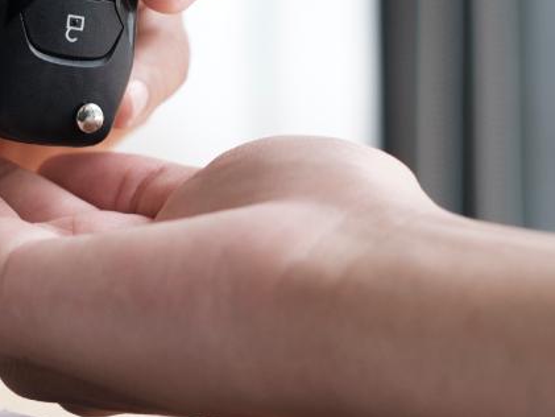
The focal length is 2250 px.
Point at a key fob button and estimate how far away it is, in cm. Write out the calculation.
Location: (73, 25)
Edge pixels: (23, 17), (121, 32)
Span in pixels = sqrt((121 - 23)**2 + (32 - 17)**2) = 99 px
True span ~ 2.2 cm
Depth = focal length * true span / span in pixels = 2250 * 2.2 / 99 = 50.0 cm
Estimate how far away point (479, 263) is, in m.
0.387
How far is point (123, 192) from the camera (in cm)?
49.0
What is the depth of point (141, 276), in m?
0.404
